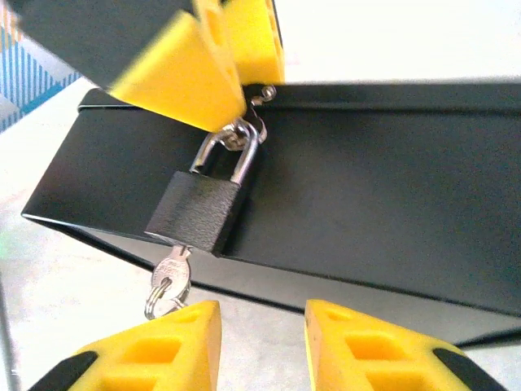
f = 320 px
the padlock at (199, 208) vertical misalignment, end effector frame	0.016 m up.
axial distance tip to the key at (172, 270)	0.023 m.
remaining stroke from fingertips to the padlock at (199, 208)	0.037 m.
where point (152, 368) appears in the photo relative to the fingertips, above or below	Below.
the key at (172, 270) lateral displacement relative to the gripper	0.032 m to the left.
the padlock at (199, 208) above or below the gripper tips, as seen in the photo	Above.
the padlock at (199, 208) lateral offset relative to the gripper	0.023 m to the left.
